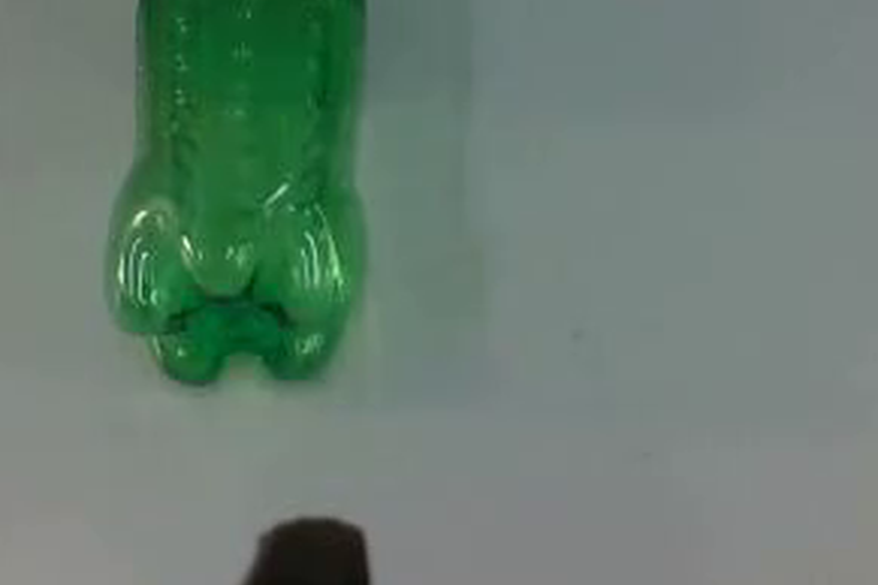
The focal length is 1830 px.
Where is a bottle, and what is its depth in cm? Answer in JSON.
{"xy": [236, 218], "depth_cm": 42.6}
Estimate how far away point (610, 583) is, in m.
0.422
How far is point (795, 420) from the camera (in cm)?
44.8
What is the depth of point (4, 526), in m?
0.434
